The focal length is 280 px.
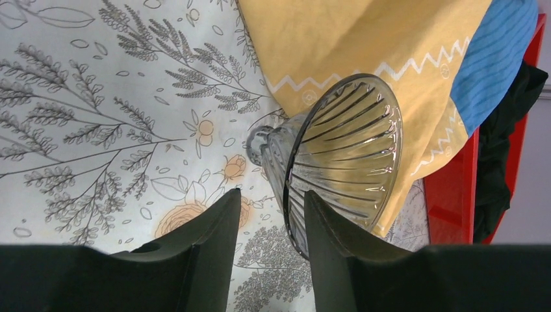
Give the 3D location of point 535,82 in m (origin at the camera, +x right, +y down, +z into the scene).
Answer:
(0.444, -0.131, 0.474)

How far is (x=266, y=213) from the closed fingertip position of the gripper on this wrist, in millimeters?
95

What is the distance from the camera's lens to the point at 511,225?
0.671 meters

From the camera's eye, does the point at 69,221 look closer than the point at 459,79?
Yes

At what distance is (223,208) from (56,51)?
0.106 m

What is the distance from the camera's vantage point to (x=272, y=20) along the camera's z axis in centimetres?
18.5

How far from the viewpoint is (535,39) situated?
0.450 m

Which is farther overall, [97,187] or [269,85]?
[269,85]

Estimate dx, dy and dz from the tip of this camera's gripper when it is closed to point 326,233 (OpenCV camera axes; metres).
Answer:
(0.018, 0.004, -0.063)

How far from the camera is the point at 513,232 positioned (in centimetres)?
66.7

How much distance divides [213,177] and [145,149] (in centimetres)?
5.1

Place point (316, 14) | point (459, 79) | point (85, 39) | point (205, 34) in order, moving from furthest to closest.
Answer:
1. point (459, 79)
2. point (316, 14)
3. point (205, 34)
4. point (85, 39)

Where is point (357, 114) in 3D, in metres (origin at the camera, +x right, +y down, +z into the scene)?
(0.051, -0.029, 0.177)

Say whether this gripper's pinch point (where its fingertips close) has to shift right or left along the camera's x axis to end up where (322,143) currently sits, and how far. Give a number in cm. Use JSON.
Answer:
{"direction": "right", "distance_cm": 3.5}

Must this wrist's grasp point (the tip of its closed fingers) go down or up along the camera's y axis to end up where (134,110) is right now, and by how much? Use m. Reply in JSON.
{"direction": "up", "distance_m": 0.045}

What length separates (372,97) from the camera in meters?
0.167

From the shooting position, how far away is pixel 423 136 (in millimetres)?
213

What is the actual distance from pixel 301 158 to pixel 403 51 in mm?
98

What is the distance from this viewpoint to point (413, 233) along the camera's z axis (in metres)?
0.499

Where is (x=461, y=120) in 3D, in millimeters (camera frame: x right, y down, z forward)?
(193, -40, 291)

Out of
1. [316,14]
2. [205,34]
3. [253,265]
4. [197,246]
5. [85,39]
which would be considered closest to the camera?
[197,246]

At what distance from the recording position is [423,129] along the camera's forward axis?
0.212 meters

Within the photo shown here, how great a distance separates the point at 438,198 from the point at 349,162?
34.0 centimetres

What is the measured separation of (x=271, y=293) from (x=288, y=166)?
0.194 meters

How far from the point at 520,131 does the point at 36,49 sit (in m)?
0.740

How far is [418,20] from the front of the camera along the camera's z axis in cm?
17.6

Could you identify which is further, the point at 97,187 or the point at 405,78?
the point at 405,78
